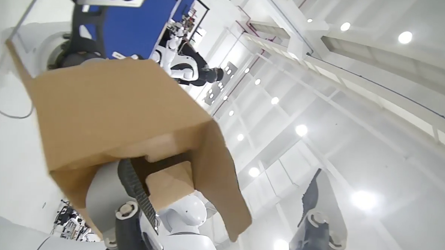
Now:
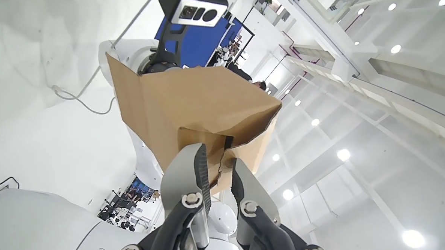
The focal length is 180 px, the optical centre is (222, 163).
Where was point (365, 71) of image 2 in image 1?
[318, 48]
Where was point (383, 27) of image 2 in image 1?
[334, 4]
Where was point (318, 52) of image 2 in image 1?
[274, 29]
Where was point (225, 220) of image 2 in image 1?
[193, 212]
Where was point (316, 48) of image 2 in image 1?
[272, 25]
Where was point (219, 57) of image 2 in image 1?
[173, 33]
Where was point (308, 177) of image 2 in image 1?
[271, 153]
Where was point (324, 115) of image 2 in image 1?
[283, 93]
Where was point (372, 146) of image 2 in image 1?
[326, 121]
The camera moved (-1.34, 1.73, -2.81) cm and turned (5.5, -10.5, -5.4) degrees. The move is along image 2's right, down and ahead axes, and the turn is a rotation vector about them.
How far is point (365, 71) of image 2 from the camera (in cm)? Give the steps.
In image 1: (318, 48)
Lens distortion: too large to triangulate
Depth by eye ≈ 502.4 cm
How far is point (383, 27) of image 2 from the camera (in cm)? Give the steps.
In image 1: (334, 4)
Lens distortion: too large to triangulate
Depth by eye ≈ 462.5 cm
